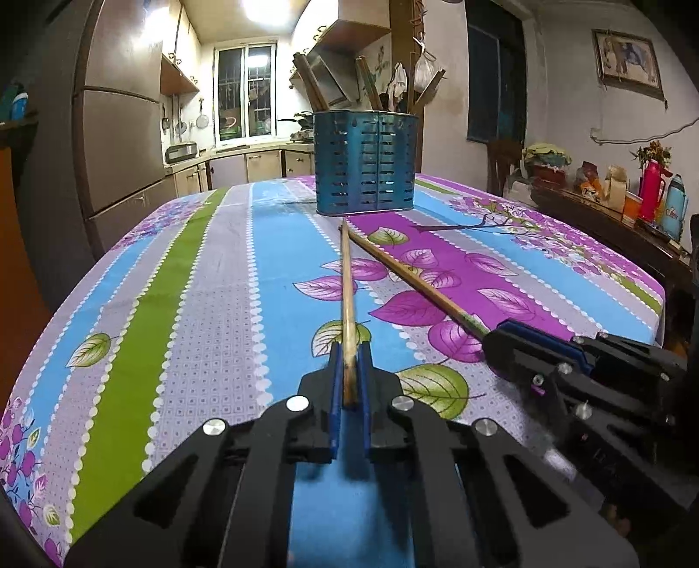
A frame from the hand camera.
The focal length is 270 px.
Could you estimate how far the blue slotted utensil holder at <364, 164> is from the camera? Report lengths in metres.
I'd say 0.313m.
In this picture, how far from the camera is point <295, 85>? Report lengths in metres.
2.469m.
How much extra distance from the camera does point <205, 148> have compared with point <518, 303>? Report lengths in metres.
By about 2.345m.
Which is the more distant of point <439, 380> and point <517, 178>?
Point <517, 178> is the farther one.
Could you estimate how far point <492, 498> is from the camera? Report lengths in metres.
Depth: 0.042m.
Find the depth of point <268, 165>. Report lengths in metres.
Close to 2.524m.
